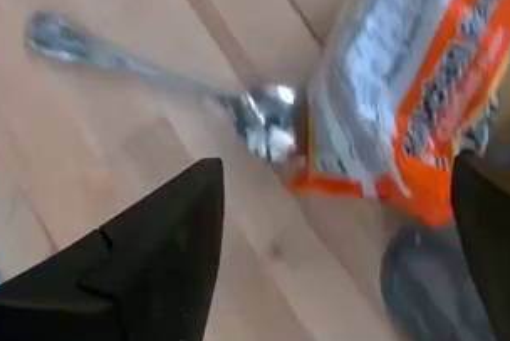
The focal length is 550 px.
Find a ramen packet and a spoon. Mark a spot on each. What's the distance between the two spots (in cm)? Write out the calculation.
Ramen packet: at (403, 86), depth ≈ 19.8 cm
Spoon: at (260, 108), depth ≈ 27.8 cm
Gap in the image plane ≈ 5.8 cm
Depth gap = 27.8 - 19.8 = 8.0 cm
Straight-line distance = √(gap in the image plane² + depth gap²) = √(5.8² + 8.0²) = 9.9 cm
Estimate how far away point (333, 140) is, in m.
0.230
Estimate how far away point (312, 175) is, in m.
0.257
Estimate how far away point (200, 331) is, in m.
0.090
